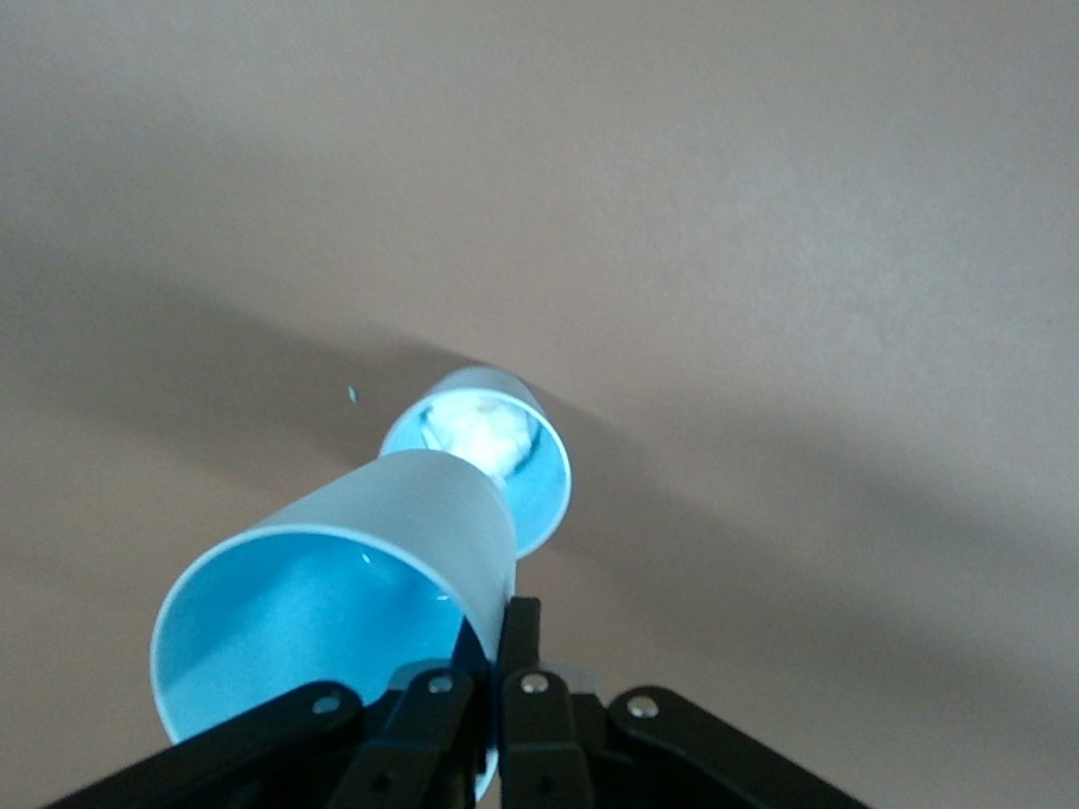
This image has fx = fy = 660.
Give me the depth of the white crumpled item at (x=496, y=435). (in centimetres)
31.4 cm

